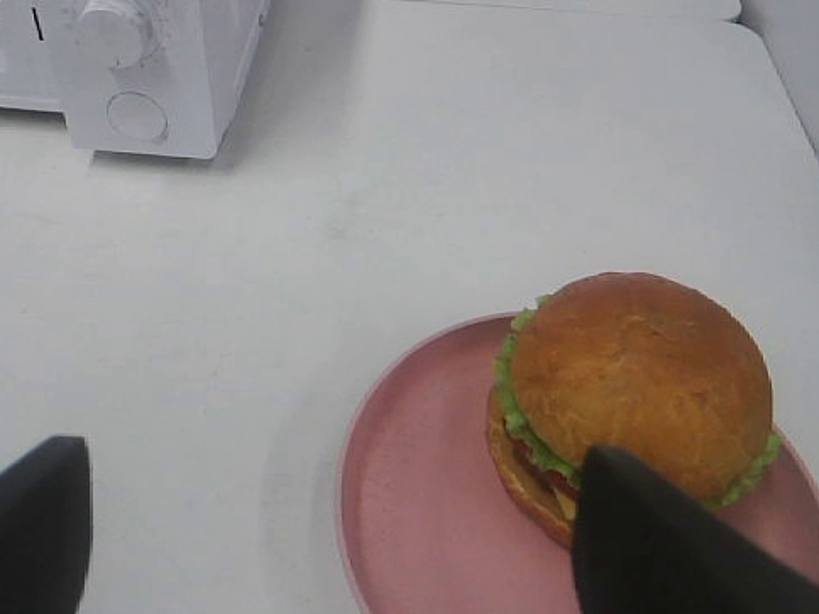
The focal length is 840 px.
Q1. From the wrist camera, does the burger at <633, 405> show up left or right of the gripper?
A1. right

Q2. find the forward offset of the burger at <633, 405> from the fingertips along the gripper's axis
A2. 0.175m

